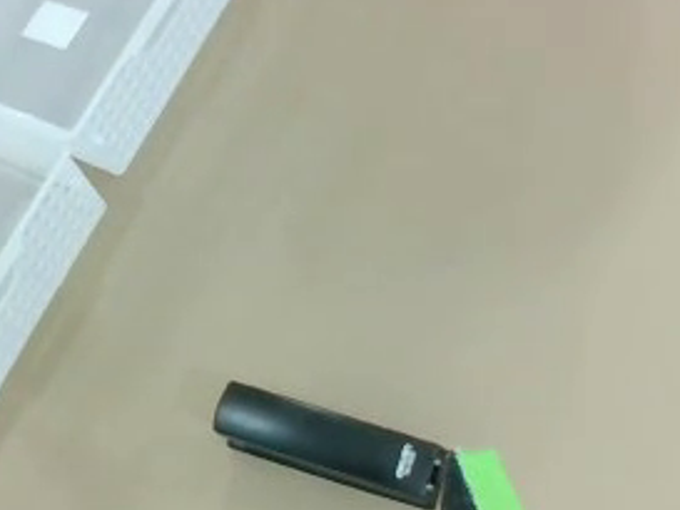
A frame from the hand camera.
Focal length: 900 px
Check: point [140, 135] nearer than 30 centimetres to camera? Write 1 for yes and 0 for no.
0

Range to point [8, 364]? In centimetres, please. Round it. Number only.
54

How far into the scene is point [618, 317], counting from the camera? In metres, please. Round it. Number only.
0.47

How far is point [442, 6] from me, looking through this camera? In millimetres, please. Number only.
570

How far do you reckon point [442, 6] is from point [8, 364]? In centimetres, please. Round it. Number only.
36

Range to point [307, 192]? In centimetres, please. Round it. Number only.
54

